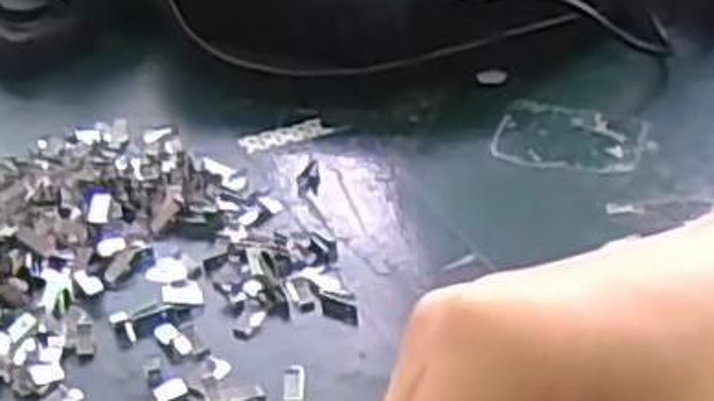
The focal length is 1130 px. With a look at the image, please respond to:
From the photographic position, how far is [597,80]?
481mm

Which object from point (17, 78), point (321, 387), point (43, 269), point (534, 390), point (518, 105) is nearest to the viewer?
point (534, 390)

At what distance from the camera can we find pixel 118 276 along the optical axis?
39.0 cm

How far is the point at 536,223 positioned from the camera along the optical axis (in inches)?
15.86

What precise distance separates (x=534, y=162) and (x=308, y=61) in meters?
0.122

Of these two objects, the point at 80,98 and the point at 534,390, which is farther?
the point at 80,98

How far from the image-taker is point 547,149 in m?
0.440

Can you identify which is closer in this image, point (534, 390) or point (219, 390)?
point (534, 390)

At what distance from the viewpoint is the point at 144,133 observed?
465mm

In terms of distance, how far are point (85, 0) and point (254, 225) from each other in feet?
0.598

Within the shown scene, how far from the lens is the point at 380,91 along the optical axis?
0.475 m

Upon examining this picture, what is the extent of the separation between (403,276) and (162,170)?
109 millimetres

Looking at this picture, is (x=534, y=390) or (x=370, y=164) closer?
(x=534, y=390)

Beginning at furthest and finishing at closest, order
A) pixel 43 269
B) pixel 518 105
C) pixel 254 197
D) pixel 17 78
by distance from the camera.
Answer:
1. pixel 17 78
2. pixel 518 105
3. pixel 254 197
4. pixel 43 269

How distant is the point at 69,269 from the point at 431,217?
0.423 ft

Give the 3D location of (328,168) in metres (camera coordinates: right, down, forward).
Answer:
(-0.011, -0.012, 0.436)

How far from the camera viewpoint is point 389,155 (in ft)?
1.466

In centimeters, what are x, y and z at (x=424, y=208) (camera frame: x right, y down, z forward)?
(2.4, 0.3, 41.4)

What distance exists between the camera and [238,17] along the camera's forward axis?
49.6 centimetres

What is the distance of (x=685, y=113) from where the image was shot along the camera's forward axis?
0.461 metres

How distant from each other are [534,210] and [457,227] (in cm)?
2.9

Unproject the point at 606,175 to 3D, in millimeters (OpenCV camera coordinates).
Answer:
(93, -9, 424)
